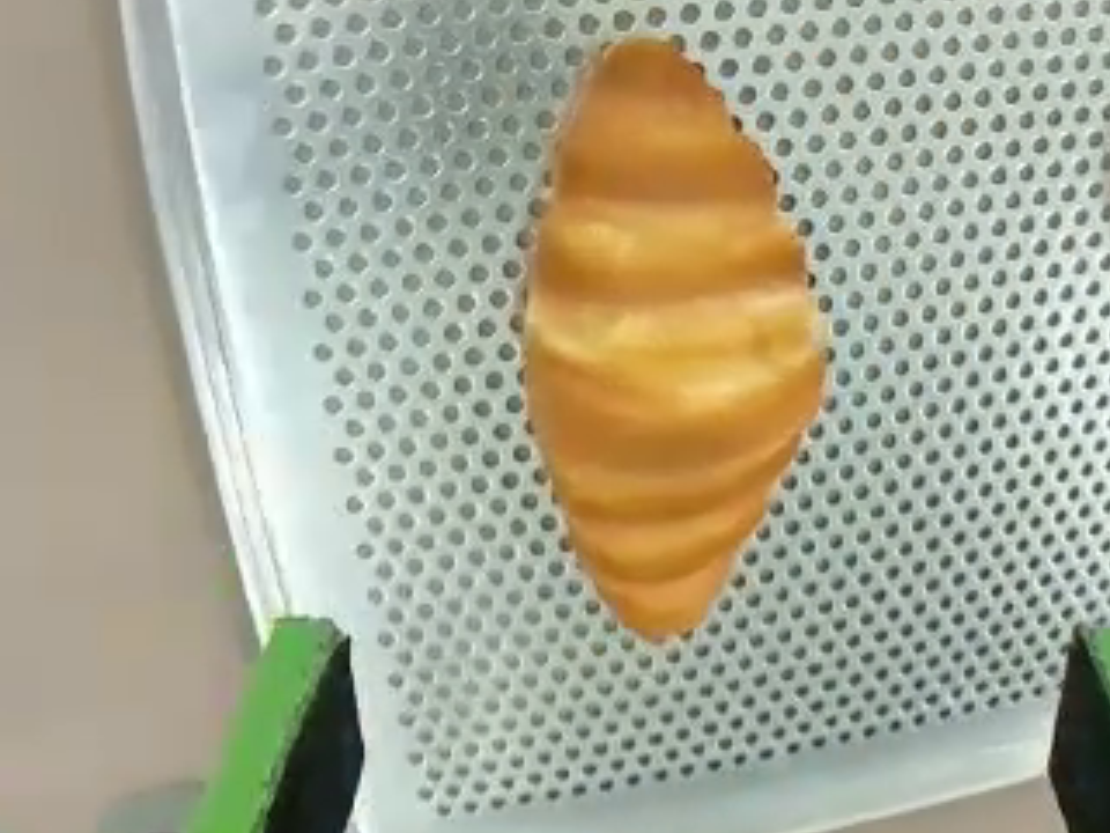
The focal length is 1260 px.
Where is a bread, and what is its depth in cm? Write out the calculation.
Pixel: (674, 345)
Opposite edges: (525, 338), (820, 338)
Span in the image = 820 - 525 = 295 px
Actual span ~ 6.5 cm
Depth = focal length * actual span / span in the image = 1260 * 6.5 / 295 = 27.8 cm
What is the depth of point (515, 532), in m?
0.32
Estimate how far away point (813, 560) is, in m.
0.34
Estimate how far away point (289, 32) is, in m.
0.27
